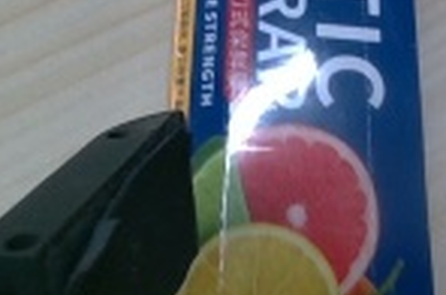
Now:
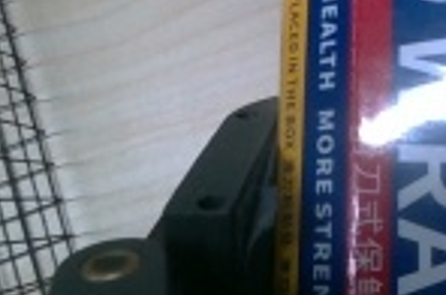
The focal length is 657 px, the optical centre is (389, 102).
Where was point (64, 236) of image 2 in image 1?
out of view
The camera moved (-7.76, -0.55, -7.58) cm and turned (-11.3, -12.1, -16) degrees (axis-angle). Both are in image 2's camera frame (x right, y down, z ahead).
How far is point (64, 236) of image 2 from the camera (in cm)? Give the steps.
Match in image 1: out of view, so can't triangulate
Depth ~ 23.5 cm
